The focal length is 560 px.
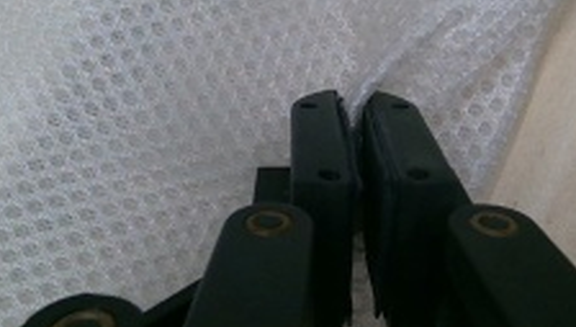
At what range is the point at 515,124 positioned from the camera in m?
0.110

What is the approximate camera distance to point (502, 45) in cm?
9.8

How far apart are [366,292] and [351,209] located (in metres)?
0.021

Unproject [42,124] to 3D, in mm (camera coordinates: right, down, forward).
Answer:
(-47, -7, 108)

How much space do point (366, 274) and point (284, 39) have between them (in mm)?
45

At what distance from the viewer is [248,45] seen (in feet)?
0.339

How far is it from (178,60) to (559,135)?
76 millimetres

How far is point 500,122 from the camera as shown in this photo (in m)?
0.108

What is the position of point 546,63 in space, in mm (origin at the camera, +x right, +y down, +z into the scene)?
(52, -20, 109)

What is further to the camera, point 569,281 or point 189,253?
point 189,253

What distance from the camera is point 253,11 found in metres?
0.103

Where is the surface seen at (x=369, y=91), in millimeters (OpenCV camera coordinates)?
(15, -13, 100)

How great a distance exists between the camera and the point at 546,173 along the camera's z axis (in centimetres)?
10.9

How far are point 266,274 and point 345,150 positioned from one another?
0.029 metres

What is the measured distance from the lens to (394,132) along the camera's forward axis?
0.089 metres

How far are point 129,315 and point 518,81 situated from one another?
0.085 metres

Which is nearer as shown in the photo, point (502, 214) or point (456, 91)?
point (502, 214)

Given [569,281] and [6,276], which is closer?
[569,281]

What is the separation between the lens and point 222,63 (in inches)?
4.08

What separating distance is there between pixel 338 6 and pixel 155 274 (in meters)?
0.060

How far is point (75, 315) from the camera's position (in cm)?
6.3
